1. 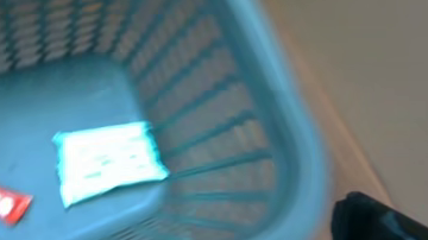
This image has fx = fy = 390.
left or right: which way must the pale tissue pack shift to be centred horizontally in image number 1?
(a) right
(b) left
a
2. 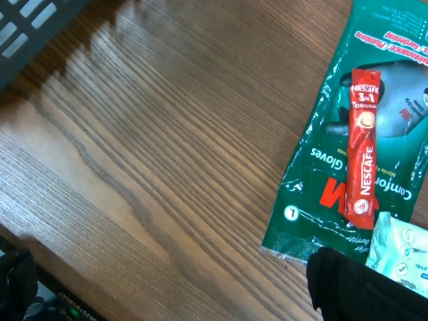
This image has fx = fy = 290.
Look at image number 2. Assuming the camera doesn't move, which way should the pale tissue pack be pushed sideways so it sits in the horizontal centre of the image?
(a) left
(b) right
a
